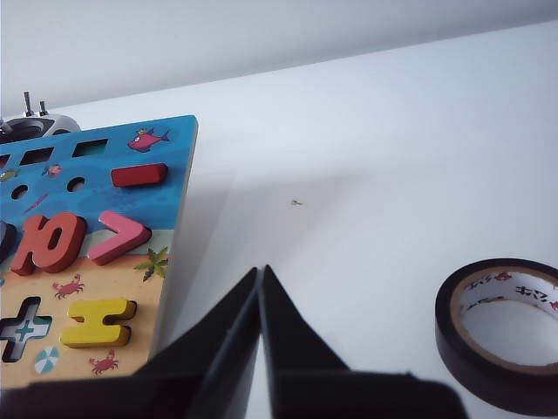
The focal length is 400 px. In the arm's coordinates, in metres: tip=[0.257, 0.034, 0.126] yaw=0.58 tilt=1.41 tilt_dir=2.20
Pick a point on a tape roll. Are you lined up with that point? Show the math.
Tape roll: pixel (516, 388)
Going straight down, the gripper lands at: (294, 391)
Gap right in the picture ~ 0.083 m
Gap up in the picture ~ -0.017 m
Picture right, in the arm's axes = (cos(yaw), sin(yaw)) = (cos(0.58), sin(0.58)) = (0.836, 0.548)
Picture up, in the arm's axes = (-sin(yaw), cos(yaw)) = (-0.548, 0.836)
Move = gap right * picture right + gap up * picture up = 0.083 * (0.836, 0.548) + (-0.017) * (-0.548, 0.836) = (0.079, 0.031) m
Goal = tip + move = (0.257, 0.034) + (0.079, 0.031) = (0.336, 0.065) m
Length of the move = sqrt(0.079**2 + 0.031**2) = 0.085 m
Lined up (within 0.02 m)? 0.085 >= 0.02, so no
